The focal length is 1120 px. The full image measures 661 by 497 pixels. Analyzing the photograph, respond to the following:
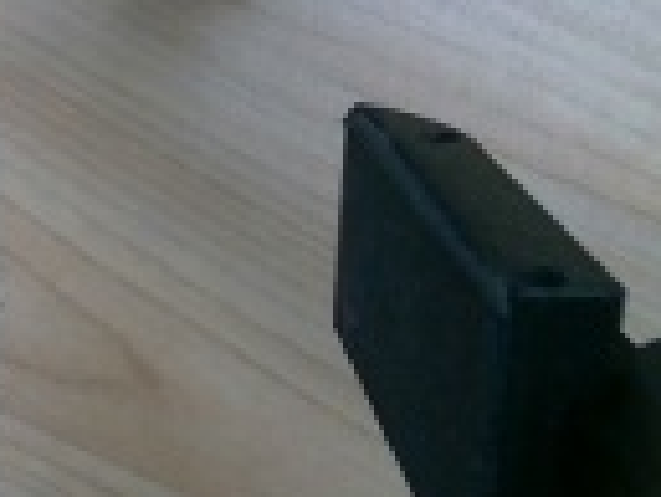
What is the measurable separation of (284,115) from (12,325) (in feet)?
0.172

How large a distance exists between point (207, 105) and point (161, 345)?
0.123 ft

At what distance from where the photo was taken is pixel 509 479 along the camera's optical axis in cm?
8.1

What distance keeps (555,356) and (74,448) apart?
0.340 ft

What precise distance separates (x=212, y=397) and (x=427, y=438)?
84mm

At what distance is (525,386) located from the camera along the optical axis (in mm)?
78

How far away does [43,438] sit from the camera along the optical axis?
0.164 metres

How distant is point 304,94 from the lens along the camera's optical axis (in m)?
0.175

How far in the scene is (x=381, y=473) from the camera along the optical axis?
6.84 inches

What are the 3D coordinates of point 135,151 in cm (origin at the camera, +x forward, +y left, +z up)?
(16.9, 3.0, 1.5)

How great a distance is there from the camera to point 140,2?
0.171 meters

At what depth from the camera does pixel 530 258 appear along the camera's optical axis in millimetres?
80

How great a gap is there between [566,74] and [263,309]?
60 millimetres

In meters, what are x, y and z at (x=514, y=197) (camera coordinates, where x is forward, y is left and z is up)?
(0.089, -0.013, 0.004)

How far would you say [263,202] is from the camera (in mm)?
173

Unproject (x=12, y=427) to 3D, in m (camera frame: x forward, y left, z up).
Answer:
(0.164, 0.047, -0.027)

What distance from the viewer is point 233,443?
0.556ft

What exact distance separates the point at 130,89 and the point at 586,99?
7.0 centimetres
